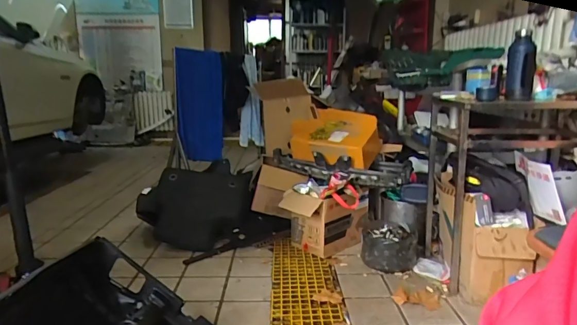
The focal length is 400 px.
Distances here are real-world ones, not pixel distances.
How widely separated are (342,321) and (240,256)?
2.522 ft

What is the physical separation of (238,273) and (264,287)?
170mm

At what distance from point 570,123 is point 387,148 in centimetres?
91.8

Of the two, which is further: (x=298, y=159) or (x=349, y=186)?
(x=298, y=159)

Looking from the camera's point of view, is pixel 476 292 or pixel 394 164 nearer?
pixel 476 292

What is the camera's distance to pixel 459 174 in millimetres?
1704

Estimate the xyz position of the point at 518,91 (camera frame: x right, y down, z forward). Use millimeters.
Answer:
(926, -285, 1622)

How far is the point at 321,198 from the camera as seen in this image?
6.729 ft

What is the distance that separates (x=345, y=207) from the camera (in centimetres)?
210.6

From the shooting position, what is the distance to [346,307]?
65.13 inches

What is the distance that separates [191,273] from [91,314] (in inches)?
29.06

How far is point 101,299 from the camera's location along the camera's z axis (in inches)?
49.95

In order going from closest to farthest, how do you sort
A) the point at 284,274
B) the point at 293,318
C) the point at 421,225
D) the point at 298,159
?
the point at 293,318 < the point at 284,274 < the point at 421,225 < the point at 298,159

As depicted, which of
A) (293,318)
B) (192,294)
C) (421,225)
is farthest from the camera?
(421,225)

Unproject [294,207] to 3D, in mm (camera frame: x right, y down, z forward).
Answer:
(30, 230, 2055)

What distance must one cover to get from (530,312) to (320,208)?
1.738 m

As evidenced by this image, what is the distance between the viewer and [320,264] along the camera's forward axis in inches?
80.71

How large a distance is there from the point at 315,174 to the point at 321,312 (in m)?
0.884

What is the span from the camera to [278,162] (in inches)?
98.61

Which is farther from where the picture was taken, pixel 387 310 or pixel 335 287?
pixel 335 287

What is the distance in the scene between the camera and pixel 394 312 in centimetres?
160.8

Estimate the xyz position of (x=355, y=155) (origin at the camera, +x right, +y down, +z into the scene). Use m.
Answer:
(0.368, -0.038, 2.220)

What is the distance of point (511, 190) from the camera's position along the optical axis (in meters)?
1.550
